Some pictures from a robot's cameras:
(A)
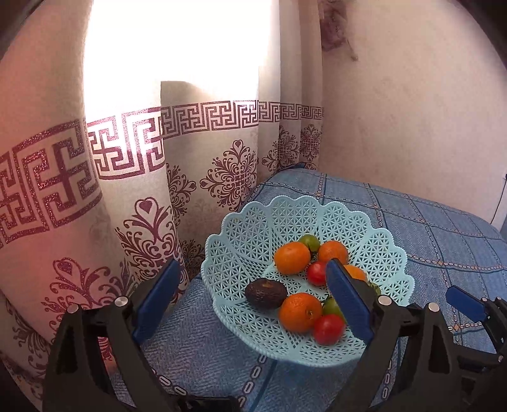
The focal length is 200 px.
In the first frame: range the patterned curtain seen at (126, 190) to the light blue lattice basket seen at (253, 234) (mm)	157
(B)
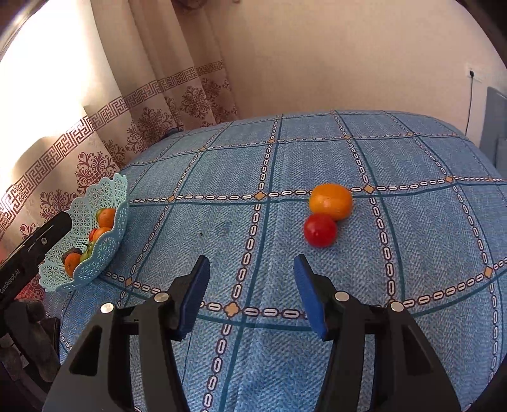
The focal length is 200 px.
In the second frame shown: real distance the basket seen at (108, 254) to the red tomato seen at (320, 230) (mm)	221
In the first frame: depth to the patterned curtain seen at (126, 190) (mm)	131
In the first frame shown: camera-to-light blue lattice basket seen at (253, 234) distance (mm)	242
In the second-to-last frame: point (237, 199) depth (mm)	371
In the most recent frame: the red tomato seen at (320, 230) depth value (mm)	149
